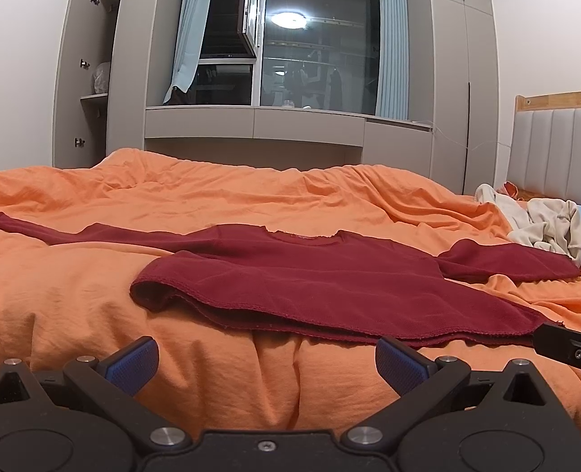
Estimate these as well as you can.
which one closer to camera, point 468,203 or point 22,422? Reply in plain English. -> Looking at point 468,203 and point 22,422, the camera sits closer to point 22,422.
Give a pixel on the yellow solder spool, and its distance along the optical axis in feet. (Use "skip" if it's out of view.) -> skip
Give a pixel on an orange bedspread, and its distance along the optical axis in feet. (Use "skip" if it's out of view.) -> 37,298, 0.6 ft
